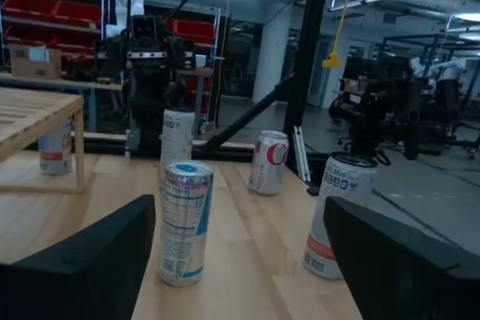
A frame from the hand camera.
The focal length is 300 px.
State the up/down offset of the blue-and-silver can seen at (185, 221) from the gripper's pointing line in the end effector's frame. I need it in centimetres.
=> Down: 11.4cm
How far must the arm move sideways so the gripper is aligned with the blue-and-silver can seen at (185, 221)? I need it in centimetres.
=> Left: 4.7cm
